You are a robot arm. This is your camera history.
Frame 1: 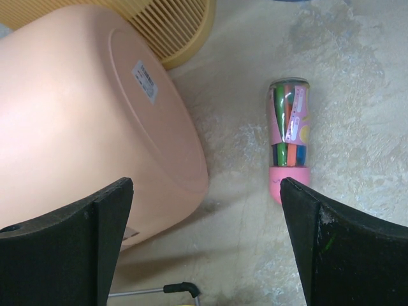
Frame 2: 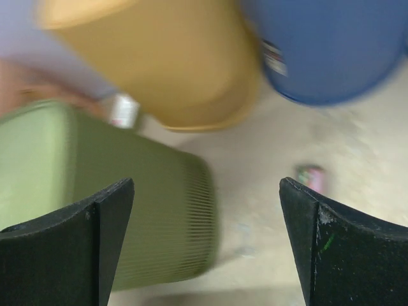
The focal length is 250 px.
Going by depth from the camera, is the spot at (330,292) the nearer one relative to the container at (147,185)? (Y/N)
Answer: Y.
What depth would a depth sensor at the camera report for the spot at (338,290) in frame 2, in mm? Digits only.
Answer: 84
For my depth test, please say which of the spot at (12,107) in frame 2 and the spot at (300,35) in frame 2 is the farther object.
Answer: spot at (12,107) in frame 2
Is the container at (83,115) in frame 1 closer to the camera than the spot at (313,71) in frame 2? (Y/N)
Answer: Y.
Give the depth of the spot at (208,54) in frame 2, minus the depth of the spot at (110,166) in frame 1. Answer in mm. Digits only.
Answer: 176
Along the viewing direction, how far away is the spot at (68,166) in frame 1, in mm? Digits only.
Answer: 163
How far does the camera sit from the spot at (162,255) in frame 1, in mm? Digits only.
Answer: 341
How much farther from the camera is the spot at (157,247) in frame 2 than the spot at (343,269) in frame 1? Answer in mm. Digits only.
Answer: 242
